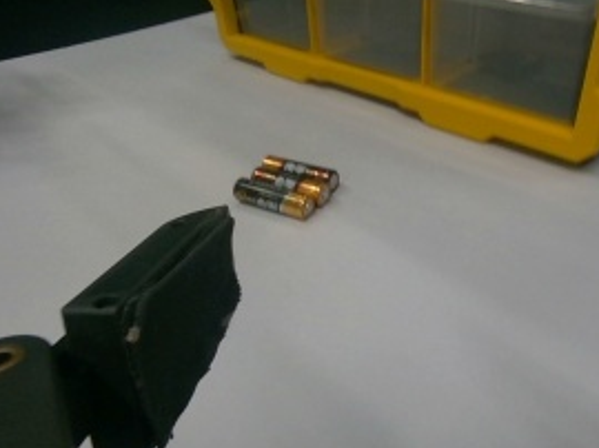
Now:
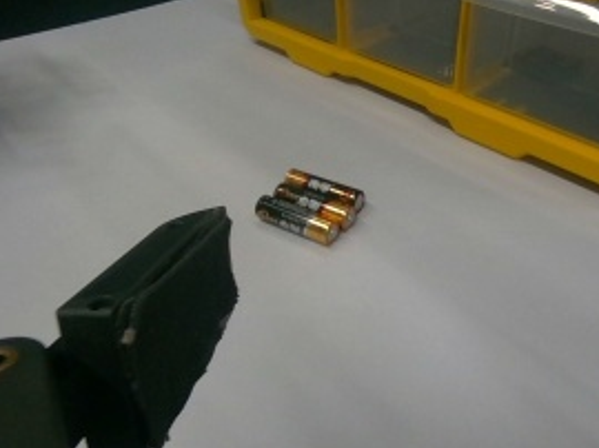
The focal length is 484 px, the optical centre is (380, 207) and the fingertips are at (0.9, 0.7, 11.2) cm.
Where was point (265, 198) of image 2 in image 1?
[242, 180]
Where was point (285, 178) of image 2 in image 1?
[261, 163]
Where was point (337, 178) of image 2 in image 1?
[312, 160]
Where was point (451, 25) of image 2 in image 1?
[415, 22]
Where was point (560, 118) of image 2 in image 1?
[520, 100]
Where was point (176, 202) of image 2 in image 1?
[160, 193]
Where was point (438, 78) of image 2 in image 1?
[407, 75]
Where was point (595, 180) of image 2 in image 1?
[556, 154]
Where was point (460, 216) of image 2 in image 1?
[431, 191]
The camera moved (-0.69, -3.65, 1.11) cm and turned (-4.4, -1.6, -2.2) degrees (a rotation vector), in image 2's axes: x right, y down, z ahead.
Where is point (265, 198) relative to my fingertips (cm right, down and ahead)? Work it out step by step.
In image 1: (242, 180)
Lens distortion: small
Corrected for the turn = (242, 180) rotated by (4.4, 1.6, 2.2) degrees = (257, 138)
Disparity in y = 138 - 198 = -60 px
Pixels from centre = 138 - 207 = -69 px
Depth = (focal length * move down - pixels from centre * move ahead) / disparity = (484 * (-3.65) - (-69) * 1.11) / (-60) = (-1766.6 - (-76.59)) / (-60) = -1690.01 / (-60) = 28.2 cm
Right of the camera = (x - centre x) * depth / focal length = (265 - 380) * 28.2 / 484 = -6.7 cm
Down from the camera = (y - centre y) * depth / focal length = (198 - 207) * 28.2 / 484 = -0.5 cm
Offset = (right, down, depth) - fingertips = (-6.7, -0.5, 28.2) - (0.9, 0.7, 11.2) = (-7.6, -1.2, 17.0) cm
Would the fingertips close on that exact spot? no
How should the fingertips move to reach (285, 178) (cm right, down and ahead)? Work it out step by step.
In image 1: (261, 163)
Lens distortion: small
Corrected for the turn = (261, 163) rotated by (4.4, 1.6, 2.2) degrees = (277, 121)
Disparity in y = 121 - 178 = -57 px
Pixels from centre = 121 - 207 = -86 px
Depth = (focal length * move down - pixels from centre * move ahead) / disparity = (484 * (-3.65) - (-86) * 1.11) / (-57) = (-1766.6 - (-95.46)) / (-57) = -1671.14 / (-57) = 29.3 cm
Right of the camera = (x - centre x) * depth / focal length = (285 - 380) * 29.3 / 484 = -5.8 cm
Down from the camera = (y - centre y) * depth / focal length = (178 - 207) * 29.3 / 484 = -1.8 cm
Offset = (right, down, depth) - fingertips = (-5.8, -1.8, 29.3) - (0.9, 0.7, 11.2) = (-6.7, -2.5, 18.1) cm
Would the fingertips close on that exact spot? no
